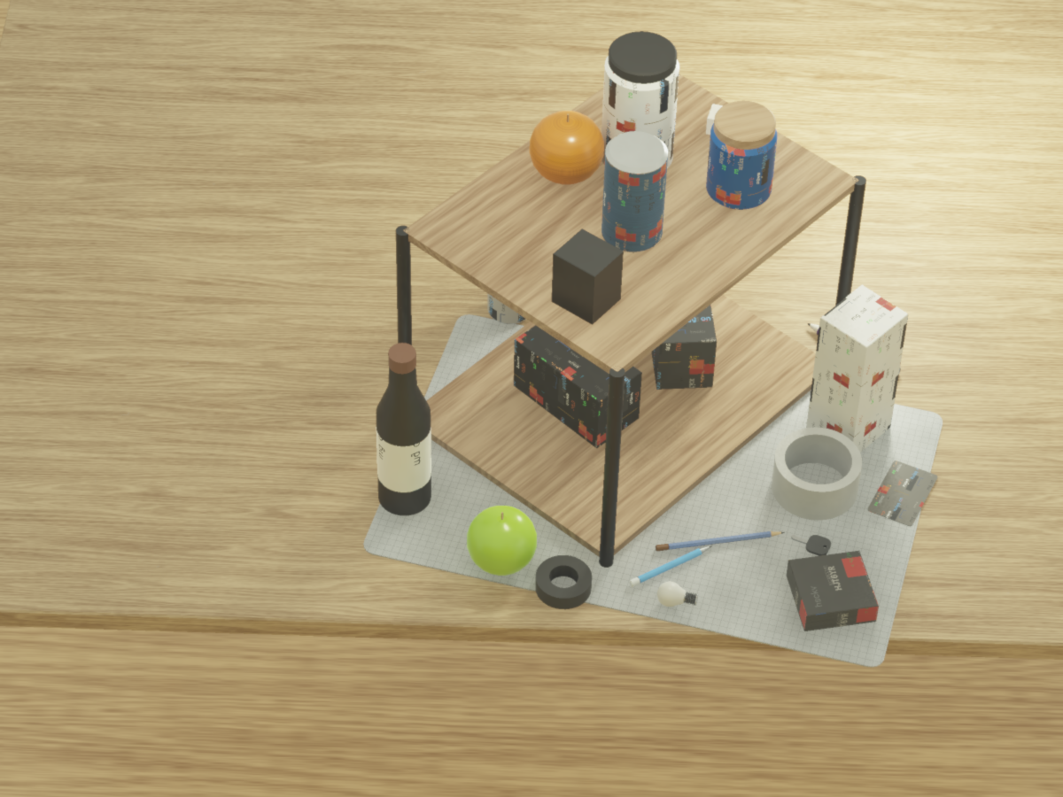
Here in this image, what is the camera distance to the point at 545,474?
3.321 meters

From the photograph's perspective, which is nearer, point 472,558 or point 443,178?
point 472,558

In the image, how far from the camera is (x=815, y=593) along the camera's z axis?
318.5cm

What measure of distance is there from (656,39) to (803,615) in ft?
2.106

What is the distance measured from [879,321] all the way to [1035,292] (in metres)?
0.382

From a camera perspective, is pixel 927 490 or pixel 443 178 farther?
pixel 443 178

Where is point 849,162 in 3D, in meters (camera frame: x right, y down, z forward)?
(0.402, -0.299, 3.712)

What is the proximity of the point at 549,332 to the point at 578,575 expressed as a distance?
29.7 cm

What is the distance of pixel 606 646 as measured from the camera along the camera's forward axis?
14.332ft

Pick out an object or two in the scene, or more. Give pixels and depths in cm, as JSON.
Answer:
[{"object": "pen", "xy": [668, 566], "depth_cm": 323.6}, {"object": "can", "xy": [634, 191], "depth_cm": 308.0}]

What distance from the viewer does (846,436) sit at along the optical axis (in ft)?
10.950

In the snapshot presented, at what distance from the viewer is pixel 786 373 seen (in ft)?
11.279

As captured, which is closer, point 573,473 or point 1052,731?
point 573,473

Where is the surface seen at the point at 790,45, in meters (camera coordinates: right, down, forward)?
(0.342, -0.465, 3.868)

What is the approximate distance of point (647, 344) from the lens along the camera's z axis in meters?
3.054

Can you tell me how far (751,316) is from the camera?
11.488ft

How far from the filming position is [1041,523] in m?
3.301

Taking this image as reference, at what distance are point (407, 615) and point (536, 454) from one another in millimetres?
268
